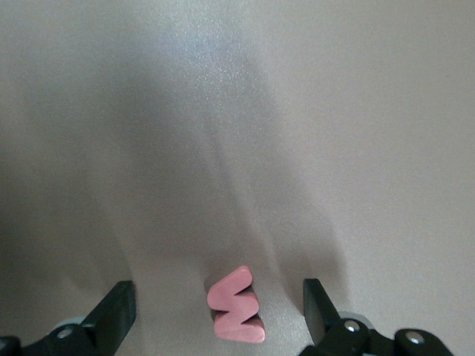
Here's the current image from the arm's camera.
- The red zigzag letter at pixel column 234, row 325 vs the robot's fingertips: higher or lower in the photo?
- Lower.
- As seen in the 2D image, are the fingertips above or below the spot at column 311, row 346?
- Above.
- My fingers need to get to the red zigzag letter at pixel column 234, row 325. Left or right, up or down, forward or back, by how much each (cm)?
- Right by 0.9 cm, down by 0.7 cm, back by 2.9 cm.
